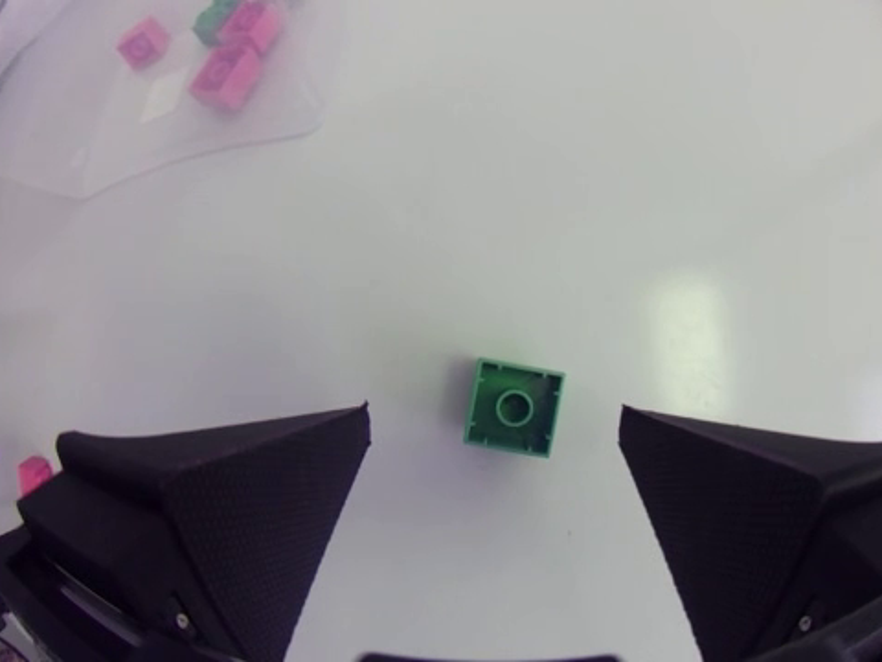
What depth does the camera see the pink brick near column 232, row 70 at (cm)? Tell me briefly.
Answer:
The depth is 17.3 centimeters.
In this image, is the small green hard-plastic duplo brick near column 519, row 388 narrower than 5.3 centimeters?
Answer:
yes
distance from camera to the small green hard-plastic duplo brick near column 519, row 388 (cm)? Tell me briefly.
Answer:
Somewhere near 15.1 centimeters.
